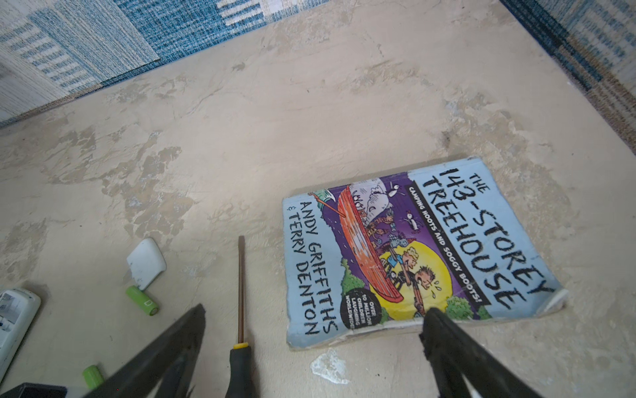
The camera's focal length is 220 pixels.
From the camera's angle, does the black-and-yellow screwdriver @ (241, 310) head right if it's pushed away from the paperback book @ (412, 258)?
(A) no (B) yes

A

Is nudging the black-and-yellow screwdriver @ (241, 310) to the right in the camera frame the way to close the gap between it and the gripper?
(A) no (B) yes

B

